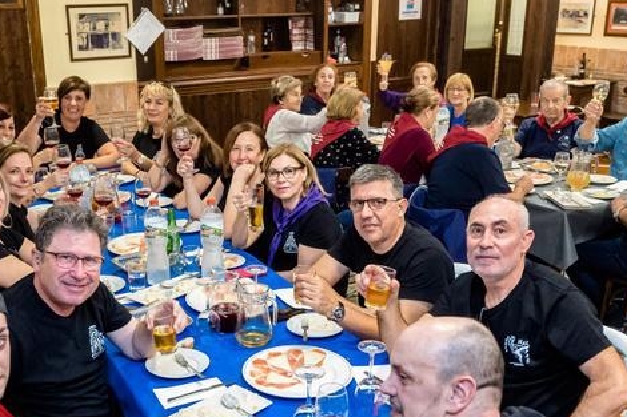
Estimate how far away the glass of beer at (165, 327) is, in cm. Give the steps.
Endpoints: (163, 302), (165, 353)
Physical size: about 16.7 cm
Size in the image = sqrt((165 - 163)^2 + (353 - 302)^2) = 51 px
Focal length: about 750 px
Depth = focal length * physical size / size in the image = 750 * 16.7 / 51 = 245.6 cm
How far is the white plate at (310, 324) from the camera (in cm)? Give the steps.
Endpoints: (286, 328), (340, 326)
Physical size: about 19.3 cm
Size in the image = sqrt((340 - 286)^2 + (328 - 326)^2) = 54 px
Depth = focal length * physical size / size in the image = 750 * 19.3 / 54 = 268.1 cm
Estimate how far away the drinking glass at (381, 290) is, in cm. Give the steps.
Endpoints: (385, 266), (371, 309)
Physical size: about 14.7 cm
Size in the image = sqrt((385 - 371)^2 + (309 - 266)^2) = 45 px
Depth = focal length * physical size / size in the image = 750 * 14.7 / 45 = 245.0 cm
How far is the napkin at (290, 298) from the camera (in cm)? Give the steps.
Endpoints: (272, 290), (312, 308)
Physical size: about 17.0 cm
Size in the image = sqrt((312 - 272)^2 + (308 - 290)^2) = 44 px
Depth = focal length * physical size / size in the image = 750 * 17.0 / 44 = 289.8 cm
